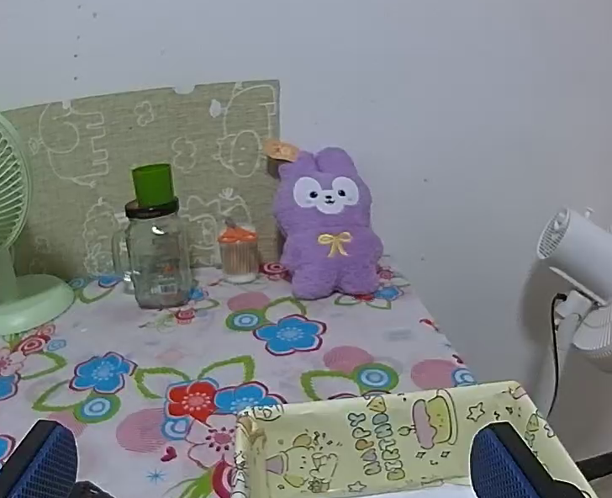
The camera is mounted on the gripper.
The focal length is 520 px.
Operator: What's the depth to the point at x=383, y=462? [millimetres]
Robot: The point at x=383, y=462 sits 332mm from the camera.
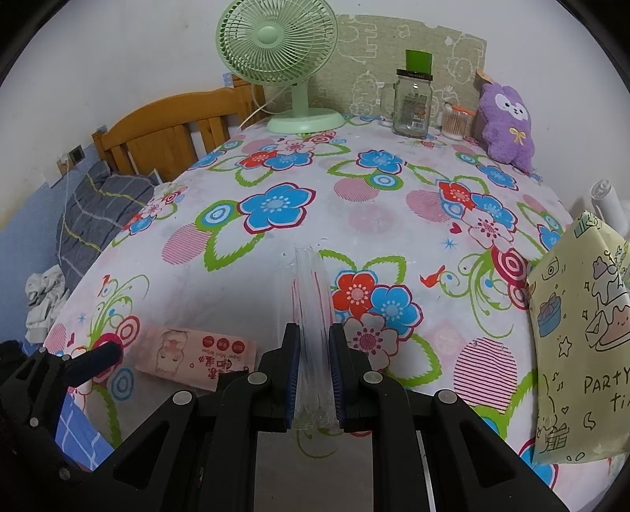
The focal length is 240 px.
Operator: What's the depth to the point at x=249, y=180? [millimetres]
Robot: The point at x=249, y=180 sits 300mm from the camera.
